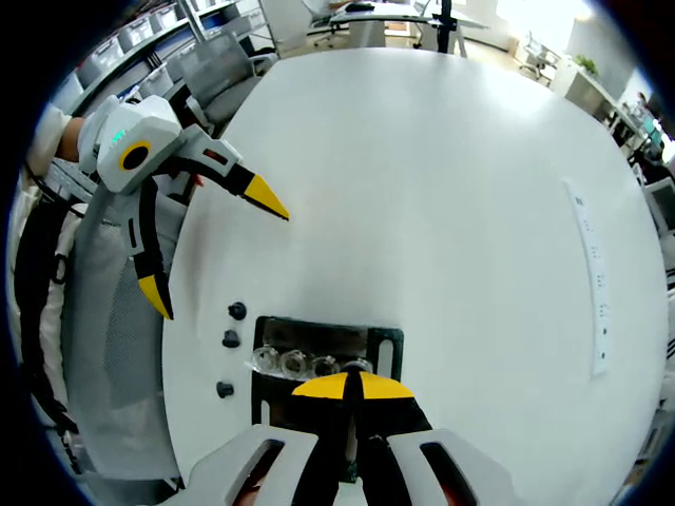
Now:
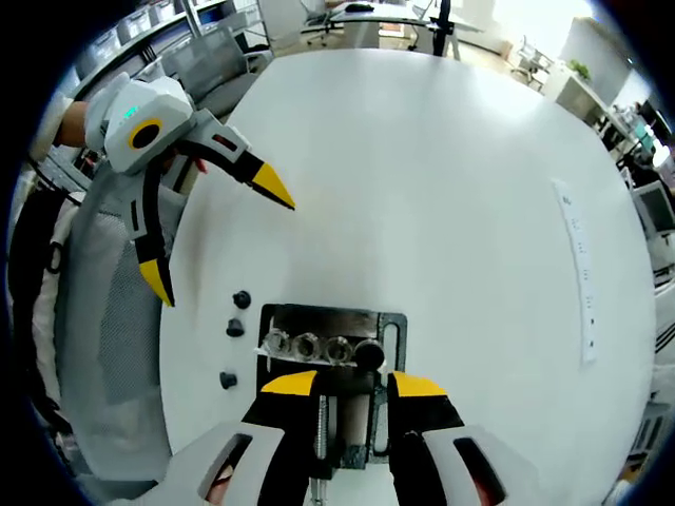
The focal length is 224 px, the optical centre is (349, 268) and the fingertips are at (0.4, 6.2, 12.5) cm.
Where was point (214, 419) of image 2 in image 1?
[212, 426]
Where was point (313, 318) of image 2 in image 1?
[304, 334]
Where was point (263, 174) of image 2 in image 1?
[254, 186]
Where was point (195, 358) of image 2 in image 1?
[195, 368]
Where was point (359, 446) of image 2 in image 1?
[351, 461]
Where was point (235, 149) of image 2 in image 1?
[226, 162]
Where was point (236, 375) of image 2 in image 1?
[232, 385]
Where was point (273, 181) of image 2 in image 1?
[265, 193]
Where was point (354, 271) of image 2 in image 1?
[352, 282]
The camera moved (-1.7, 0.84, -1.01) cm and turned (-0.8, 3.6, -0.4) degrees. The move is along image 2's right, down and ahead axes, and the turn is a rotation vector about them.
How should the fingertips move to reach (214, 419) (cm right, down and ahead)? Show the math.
Same point in image 1: (212, 426)
Lens distortion: too large to triangulate
Depth ≈ 17.8 cm
Right of the camera ≈ -15.5 cm
Down from the camera ≈ 17.2 cm
From the fingertips = (right, down, depth) - fingertips = (-15.5, 17.2, 17.8) - (0.4, 6.2, 12.5) = (-15.9, 11.0, 5.3) cm
Between the fingers? no
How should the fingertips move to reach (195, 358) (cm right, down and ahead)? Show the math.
Same point in image 1: (195, 368)
Lens distortion: too large to triangulate
Depth ≈ 19.8 cm
Right of the camera ≈ -17.8 cm
Down from the camera ≈ 10.4 cm
From the fingertips = (right, down, depth) - fingertips = (-17.8, 10.4, 19.8) - (0.4, 6.2, 12.5) = (-18.2, 4.2, 7.3) cm
Between the fingers? no
